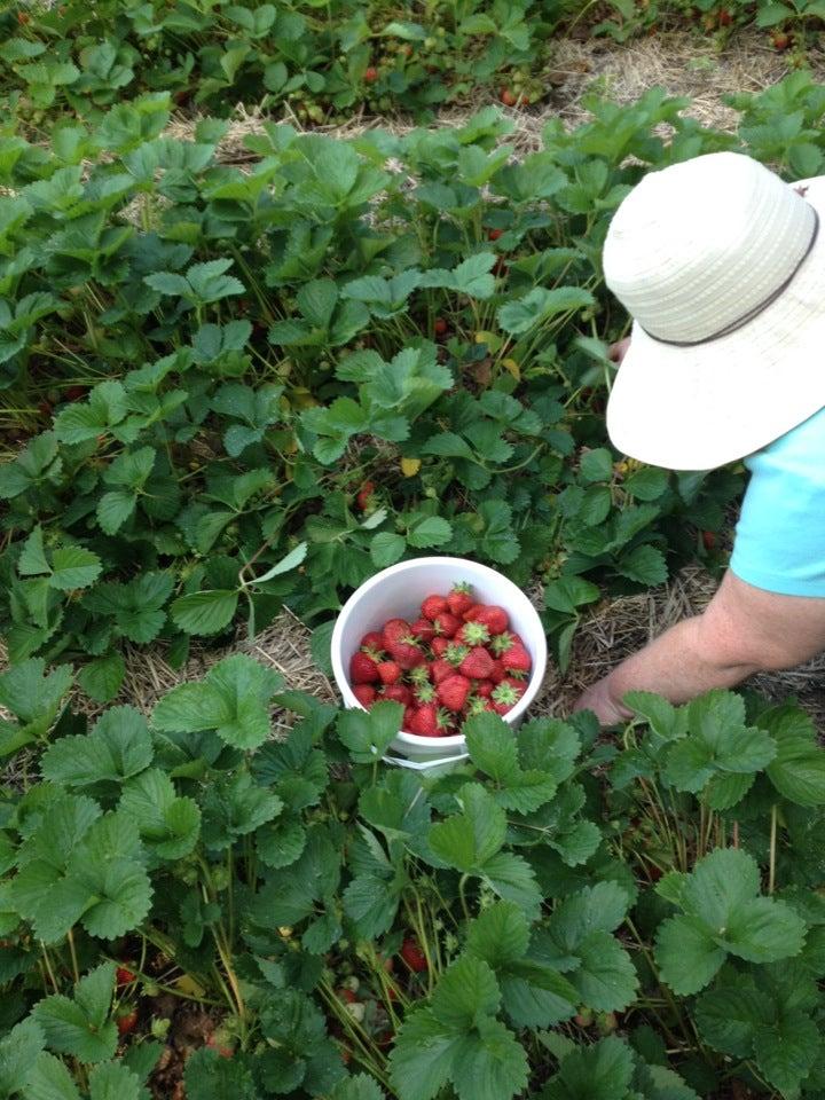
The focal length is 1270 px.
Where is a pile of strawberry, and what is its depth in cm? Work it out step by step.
Location: (444, 665)
Edge pixels: (350, 678), (526, 651)
Apparent span = sqrt((526 - 350)**2 + (678 - 651)**2) = 178 px
True span ~ 19.0 cm
Distance = focal length * true span / apparent span = 1270 * 19.0 / 178 = 135.6 cm
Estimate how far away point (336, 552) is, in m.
1.472
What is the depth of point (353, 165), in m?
1.532
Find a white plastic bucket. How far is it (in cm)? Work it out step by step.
Location: (406, 605)
Edge pixels: (335, 626), (545, 644)
Apparent span = sqrt((545 - 335)**2 + (644 - 626)**2) = 211 px
True span ~ 22.9 cm
Distance = focal length * true span / apparent span = 1270 * 22.9 / 211 = 137.8 cm
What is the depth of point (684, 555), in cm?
156.3
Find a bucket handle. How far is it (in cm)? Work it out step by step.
Location: (424, 763)
Edge pixels: (385, 763), (469, 759)
Apparent span = sqrt((469 - 385)**2 + (763 - 759)**2) = 84 px
True span ~ 8.5 cm
Distance = focal length * true span / apparent span = 1270 * 8.5 / 84 = 128.5 cm
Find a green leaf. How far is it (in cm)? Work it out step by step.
Location: (723, 922)
Edge pixels: (659, 966), (775, 898)
Apparent span = sqrt((775 - 659)**2 + (966 - 898)**2) = 134 px
True span ~ 11.5 cm
Distance = focal length * true span / apparent span = 1270 * 11.5 / 134 = 109.0 cm
